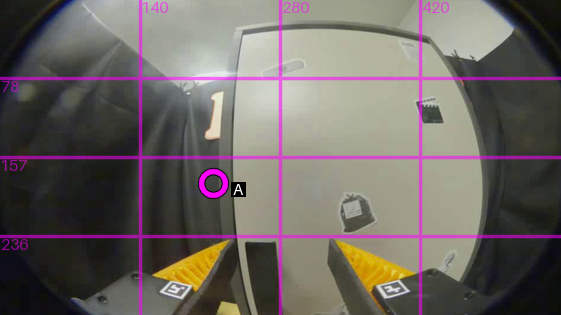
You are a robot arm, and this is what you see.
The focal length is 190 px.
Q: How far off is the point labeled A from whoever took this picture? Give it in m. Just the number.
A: 0.374
